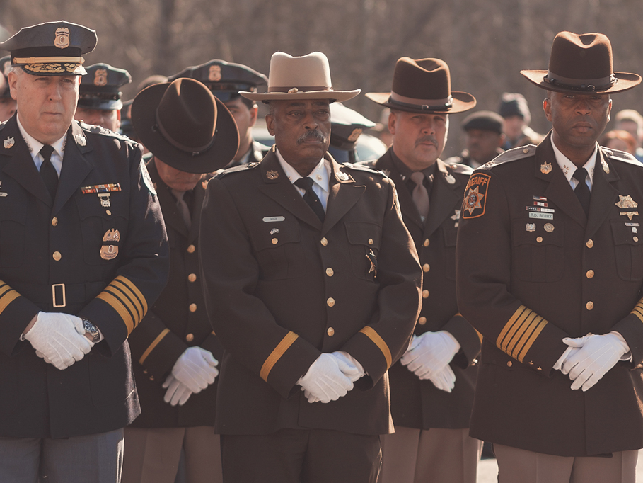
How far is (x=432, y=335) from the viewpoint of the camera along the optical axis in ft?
28.0

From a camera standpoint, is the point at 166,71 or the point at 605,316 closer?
the point at 605,316

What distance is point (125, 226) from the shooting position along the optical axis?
7.38 metres

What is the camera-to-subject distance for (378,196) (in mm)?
7671

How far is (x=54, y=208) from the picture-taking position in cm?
701

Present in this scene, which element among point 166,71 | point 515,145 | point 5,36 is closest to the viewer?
point 5,36

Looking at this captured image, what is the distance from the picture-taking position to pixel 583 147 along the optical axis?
7.47 meters

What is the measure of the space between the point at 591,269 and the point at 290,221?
1195mm

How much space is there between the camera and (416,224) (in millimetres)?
8967

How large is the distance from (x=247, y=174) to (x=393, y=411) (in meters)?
1.74

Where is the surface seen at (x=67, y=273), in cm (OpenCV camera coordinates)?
(-96, 12, 700)

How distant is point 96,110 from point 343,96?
3.26 metres

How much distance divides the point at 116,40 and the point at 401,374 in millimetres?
28119

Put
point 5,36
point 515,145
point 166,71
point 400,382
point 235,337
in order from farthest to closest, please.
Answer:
1. point 166,71
2. point 515,145
3. point 400,382
4. point 235,337
5. point 5,36

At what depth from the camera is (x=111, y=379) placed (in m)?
7.16

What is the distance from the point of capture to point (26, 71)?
23.4ft

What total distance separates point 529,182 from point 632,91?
29817mm

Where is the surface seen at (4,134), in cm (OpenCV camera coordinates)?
(-124, -42, 722)

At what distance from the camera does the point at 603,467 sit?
23.6 ft

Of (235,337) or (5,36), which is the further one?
(235,337)

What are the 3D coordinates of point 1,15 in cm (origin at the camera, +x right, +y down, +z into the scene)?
(-598, -423, 3459)

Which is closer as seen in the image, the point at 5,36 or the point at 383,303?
the point at 5,36

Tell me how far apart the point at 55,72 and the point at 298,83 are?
1030 millimetres
